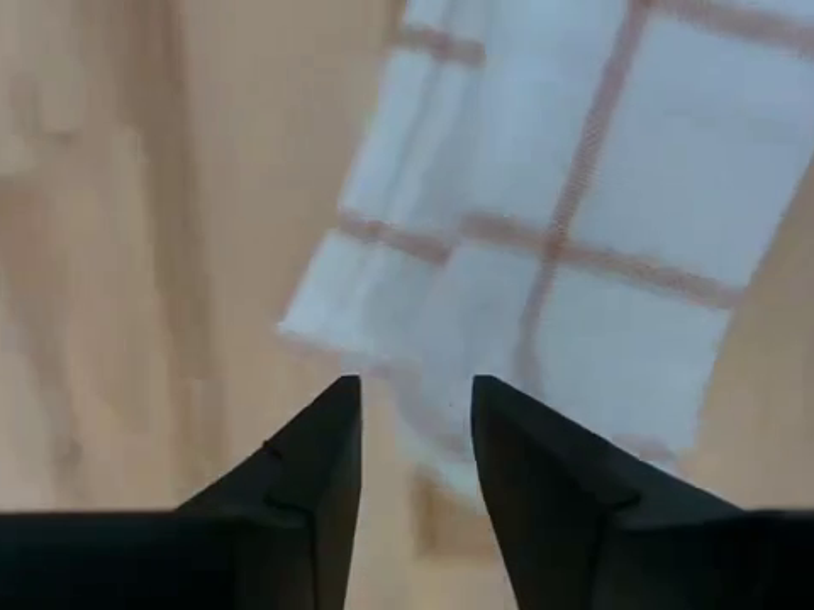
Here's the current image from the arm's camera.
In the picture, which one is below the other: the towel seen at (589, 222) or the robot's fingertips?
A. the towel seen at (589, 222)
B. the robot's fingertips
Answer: B. the robot's fingertips
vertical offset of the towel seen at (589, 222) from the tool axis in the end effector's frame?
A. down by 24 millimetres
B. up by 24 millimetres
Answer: B. up by 24 millimetres
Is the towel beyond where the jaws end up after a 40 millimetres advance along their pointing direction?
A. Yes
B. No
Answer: A. Yes
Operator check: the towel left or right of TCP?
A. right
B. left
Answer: A. right
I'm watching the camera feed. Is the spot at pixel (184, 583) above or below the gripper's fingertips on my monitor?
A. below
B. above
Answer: A. below
